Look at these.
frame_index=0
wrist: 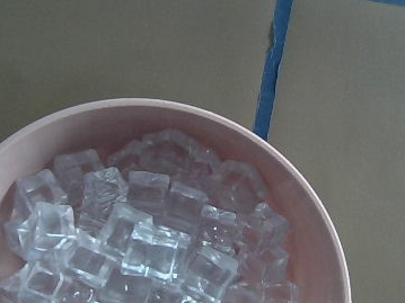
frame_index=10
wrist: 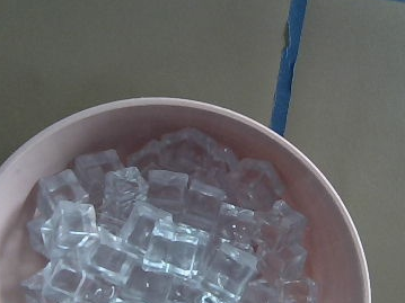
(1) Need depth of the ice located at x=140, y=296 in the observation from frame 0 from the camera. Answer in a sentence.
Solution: The scene depth at the ice located at x=140, y=296 in the observation from frame 0 is 28.0 cm.
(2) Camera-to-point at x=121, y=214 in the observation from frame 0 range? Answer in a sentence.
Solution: Measured from the camera, the point at x=121, y=214 in the observation from frame 0 is 27.4 cm away.
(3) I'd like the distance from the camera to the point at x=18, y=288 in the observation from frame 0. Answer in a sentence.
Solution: In camera coordinates, the point at x=18, y=288 in the observation from frame 0 has a depth of 28.1 cm.
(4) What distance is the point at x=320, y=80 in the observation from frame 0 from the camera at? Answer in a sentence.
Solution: The point at x=320, y=80 in the observation from frame 0 lies at roughly 33.9 cm from the camera.
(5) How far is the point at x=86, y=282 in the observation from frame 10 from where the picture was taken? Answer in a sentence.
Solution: The camera is separated from the point at x=86, y=282 in the observation from frame 10 by 28.0 cm.
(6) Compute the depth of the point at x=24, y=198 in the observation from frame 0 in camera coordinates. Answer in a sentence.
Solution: The picture puts the point at x=24, y=198 in the observation from frame 0 at a depth of 28.4 cm.
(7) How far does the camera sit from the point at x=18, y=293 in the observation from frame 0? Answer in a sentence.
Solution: Seen from the camera, the point at x=18, y=293 in the observation from frame 0 lies at a depth of 27.5 cm.
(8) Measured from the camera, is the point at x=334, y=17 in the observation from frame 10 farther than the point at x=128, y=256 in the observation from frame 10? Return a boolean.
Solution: True
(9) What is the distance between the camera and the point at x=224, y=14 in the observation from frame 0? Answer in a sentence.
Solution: Judging by eye, the point at x=224, y=14 in the observation from frame 0 is 34.1 cm from the camera.
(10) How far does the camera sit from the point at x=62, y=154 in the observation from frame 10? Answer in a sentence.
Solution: The distance between the lens and the point at x=62, y=154 in the observation from frame 10 is 28.3 cm.
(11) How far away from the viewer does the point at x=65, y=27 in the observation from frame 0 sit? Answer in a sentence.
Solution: Along the camera's viewing axis, the point at x=65, y=27 in the observation from frame 0 is 34.4 cm out.
